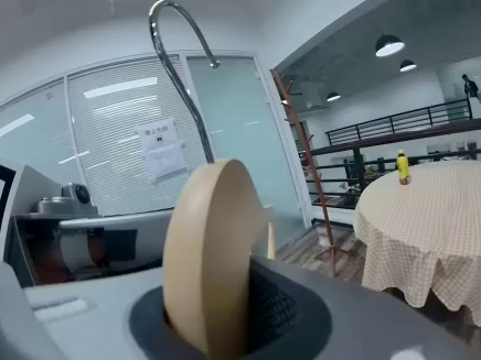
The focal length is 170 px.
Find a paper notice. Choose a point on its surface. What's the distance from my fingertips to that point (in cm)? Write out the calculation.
Where the fingertips would meet: at (226, 249), depth ≈ 10.7 cm
Paper notice: at (162, 152), depth ≈ 140.6 cm
Ahead = object depth - fingertip depth = 140.6 - 10.7 = 129.9 cm
Right of the fingertips ≈ -65.5 cm
Down from the fingertips ≈ -21.9 cm
Total distance = √(ahead² + right² + down²) = √(129.9² + (-65.5)² + (-21.9)²) = 147.1 cm
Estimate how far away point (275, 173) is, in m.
2.039
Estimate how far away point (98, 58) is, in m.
1.163
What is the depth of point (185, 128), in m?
1.536
